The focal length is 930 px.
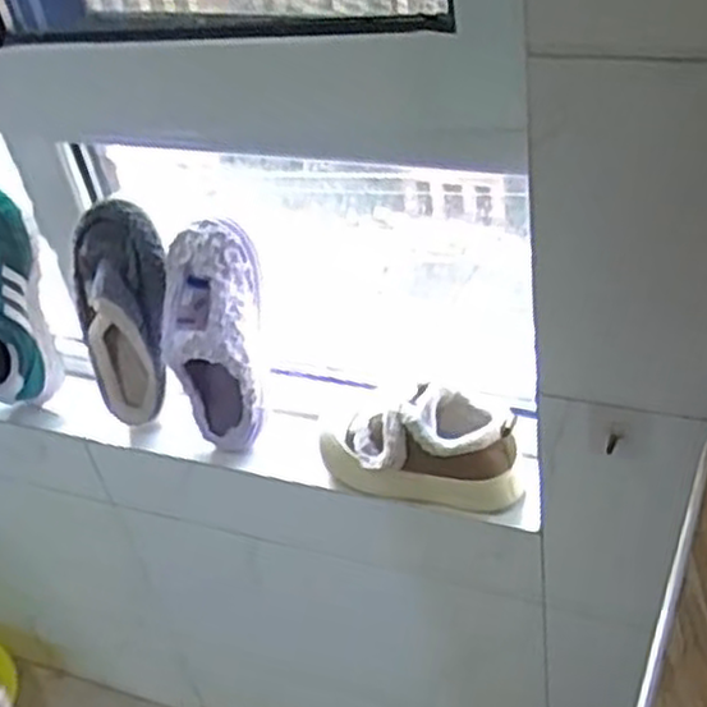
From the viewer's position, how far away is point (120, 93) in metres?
0.946

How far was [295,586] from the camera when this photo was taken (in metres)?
1.271

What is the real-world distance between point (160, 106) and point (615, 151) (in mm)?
473

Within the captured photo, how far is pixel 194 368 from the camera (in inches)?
42.52

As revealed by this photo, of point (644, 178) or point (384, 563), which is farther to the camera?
point (384, 563)

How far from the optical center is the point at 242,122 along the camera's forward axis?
0.950m

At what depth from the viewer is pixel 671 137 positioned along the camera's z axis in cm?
67.2

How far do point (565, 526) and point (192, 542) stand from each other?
0.566 meters

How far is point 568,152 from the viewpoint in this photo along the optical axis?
70.3 cm

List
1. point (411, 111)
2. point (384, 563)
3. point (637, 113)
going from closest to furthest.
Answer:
point (637, 113) < point (411, 111) < point (384, 563)

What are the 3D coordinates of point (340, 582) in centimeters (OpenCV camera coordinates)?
(-1.7, 30.1, 120.6)

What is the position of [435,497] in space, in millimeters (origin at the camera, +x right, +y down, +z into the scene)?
(88, 155, 983)

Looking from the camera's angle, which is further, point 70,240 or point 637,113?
point 70,240

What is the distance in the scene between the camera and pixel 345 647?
131.6cm

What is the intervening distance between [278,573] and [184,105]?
0.621 m

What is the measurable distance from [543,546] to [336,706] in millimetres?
612

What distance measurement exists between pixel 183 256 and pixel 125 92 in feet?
0.581

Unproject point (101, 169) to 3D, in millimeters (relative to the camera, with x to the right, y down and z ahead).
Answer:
(-280, -204, 1100)

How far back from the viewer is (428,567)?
106.8cm

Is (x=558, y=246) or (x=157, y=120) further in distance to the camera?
(x=157, y=120)

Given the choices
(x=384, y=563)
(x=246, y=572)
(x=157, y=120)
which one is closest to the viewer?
(x=157, y=120)

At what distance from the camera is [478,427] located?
3.126ft

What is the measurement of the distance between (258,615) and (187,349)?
50.6 centimetres
